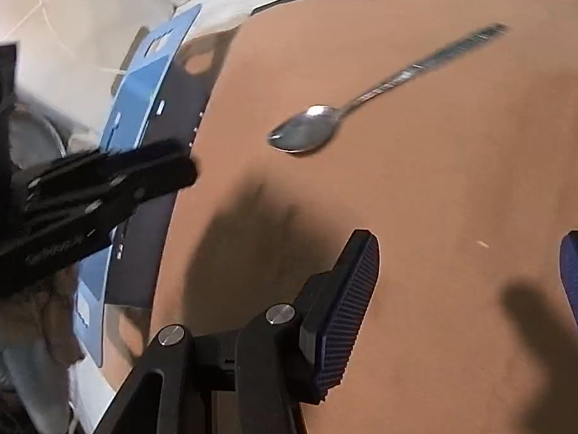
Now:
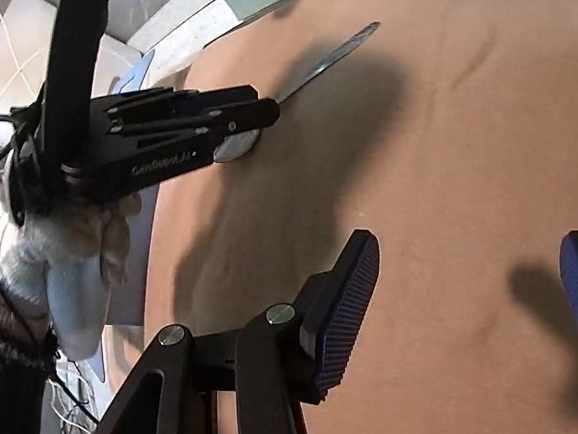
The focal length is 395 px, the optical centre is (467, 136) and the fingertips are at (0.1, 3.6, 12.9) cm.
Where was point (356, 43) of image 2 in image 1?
[471, 44]
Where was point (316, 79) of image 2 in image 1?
[418, 76]
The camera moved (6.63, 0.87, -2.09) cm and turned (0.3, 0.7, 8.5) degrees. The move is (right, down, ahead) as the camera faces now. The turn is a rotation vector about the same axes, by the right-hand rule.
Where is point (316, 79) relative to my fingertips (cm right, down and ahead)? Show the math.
Match in image 1: (418, 76)
Lens distortion: too large to triangulate
Estimated depth ≈ 25.4 cm
Right of the camera ≈ -10.4 cm
Down from the camera ≈ -3.9 cm
Offset = (right, down, depth) − fingertips = (-10.4, -3.9, 25.4) − (0.1, 3.6, 12.9) = (-10.5, -7.5, 12.5) cm
Is that point where the fingertips would close? no
